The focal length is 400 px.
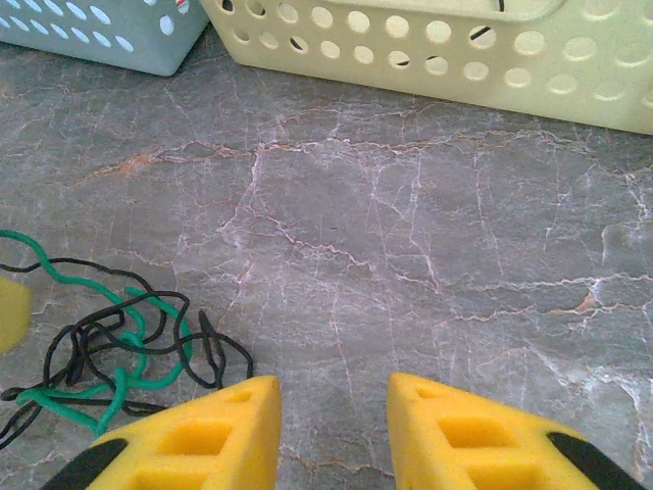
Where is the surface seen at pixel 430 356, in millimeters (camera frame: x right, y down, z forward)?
(33, 38, 132)

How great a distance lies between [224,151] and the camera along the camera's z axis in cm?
18.1

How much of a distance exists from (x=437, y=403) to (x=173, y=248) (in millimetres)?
128

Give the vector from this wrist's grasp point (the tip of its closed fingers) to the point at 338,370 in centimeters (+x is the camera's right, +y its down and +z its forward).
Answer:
(0.2, 0.9, 4.2)

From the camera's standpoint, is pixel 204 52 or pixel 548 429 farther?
pixel 204 52

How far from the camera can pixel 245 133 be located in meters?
0.183

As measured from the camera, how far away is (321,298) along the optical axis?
14.7 centimetres

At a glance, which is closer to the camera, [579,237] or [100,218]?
[579,237]

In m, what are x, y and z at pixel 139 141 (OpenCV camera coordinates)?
(-0.093, -0.049, 0.193)

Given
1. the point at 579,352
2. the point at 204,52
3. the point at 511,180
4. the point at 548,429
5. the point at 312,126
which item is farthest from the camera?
the point at 204,52

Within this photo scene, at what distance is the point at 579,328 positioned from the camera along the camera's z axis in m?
0.127

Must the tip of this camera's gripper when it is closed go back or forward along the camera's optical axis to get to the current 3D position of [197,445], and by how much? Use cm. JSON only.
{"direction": "back", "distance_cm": 2.0}

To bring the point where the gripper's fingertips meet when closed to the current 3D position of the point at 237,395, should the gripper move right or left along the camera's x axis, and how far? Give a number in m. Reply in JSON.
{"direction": "left", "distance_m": 0.019}

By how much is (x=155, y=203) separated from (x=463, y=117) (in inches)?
5.44

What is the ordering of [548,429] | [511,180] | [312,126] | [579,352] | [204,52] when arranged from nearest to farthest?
[548,429]
[579,352]
[511,180]
[312,126]
[204,52]

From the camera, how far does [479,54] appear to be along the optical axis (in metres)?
0.136

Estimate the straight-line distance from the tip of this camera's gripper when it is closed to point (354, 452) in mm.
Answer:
45

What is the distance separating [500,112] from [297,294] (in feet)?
0.362

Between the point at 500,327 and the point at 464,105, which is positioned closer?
the point at 500,327

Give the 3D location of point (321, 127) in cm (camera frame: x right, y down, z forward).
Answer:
(-0.4, -5.1, 17.7)

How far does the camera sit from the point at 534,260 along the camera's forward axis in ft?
0.452

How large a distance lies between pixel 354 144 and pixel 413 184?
0.032 m

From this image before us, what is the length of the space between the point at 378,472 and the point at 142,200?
5.73 inches

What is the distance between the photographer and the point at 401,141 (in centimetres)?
16.6

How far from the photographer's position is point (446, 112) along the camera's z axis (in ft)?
0.549

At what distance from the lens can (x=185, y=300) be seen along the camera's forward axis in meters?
0.155
